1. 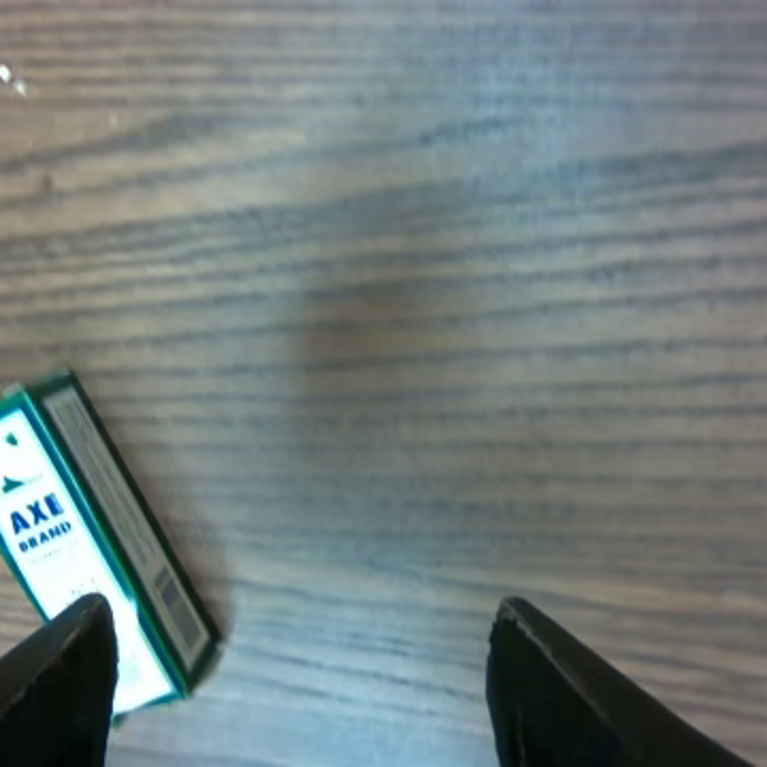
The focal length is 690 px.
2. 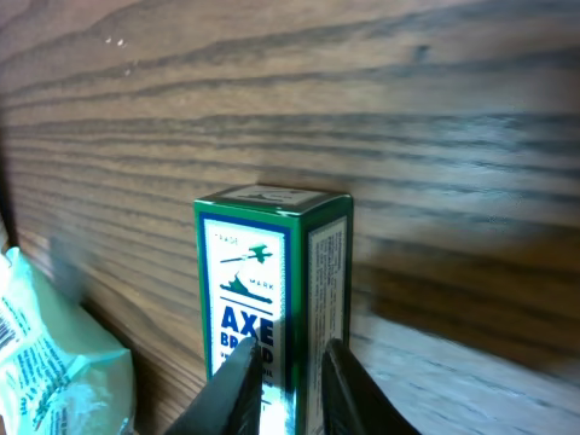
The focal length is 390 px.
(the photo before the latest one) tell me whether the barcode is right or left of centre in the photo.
left

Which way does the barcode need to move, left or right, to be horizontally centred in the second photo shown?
right

